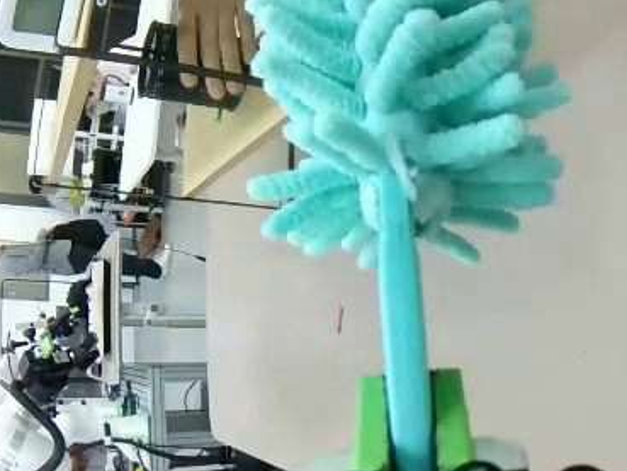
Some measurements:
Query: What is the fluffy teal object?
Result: It is a duster with a handle.
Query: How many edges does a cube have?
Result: A cube has 12 edges.
Query: depth of the spot at 104,306
A rough figure will do.
Result: Maybe 91 inches.
Query: The spot at 498,254 is how far from the camera? A rough figure will do.
Result: About 20 inches from the camera.
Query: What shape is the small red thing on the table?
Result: It is thin and elongated, like a short stick.
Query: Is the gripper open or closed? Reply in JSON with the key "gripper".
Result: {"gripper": "closed"}
